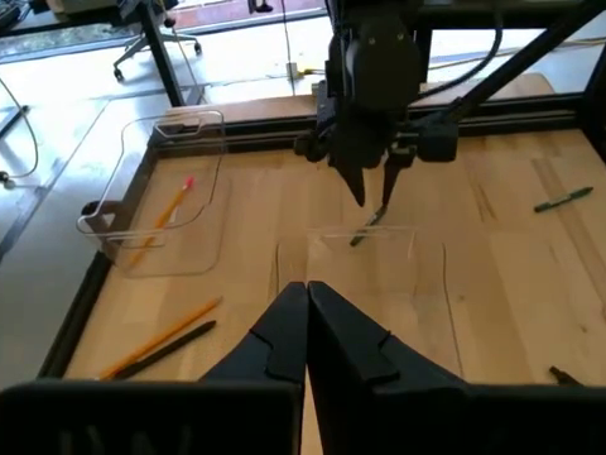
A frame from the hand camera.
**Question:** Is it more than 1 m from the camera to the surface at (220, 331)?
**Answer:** No

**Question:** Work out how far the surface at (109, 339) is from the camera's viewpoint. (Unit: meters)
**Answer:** 0.505 m

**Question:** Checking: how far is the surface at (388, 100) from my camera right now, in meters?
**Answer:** 0.376 m

